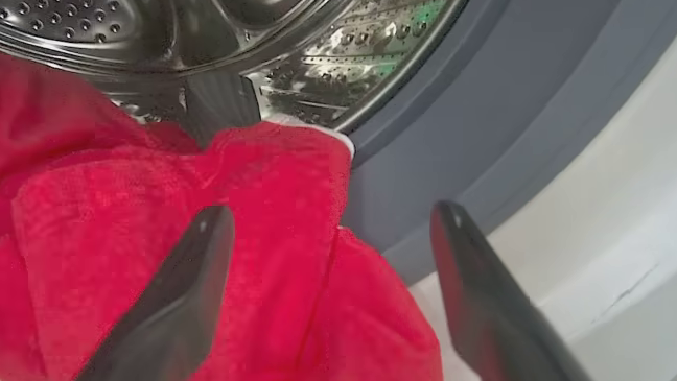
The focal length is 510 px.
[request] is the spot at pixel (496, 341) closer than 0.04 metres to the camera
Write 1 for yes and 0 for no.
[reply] 0
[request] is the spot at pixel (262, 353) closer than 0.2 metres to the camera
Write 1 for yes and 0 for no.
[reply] 1
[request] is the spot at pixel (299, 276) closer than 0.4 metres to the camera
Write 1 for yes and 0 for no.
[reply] 1
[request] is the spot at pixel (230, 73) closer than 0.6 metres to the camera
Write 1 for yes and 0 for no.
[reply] 1
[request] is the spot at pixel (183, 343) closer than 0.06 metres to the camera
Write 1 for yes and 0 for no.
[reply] 0
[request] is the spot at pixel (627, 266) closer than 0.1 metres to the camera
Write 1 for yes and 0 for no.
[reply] 0
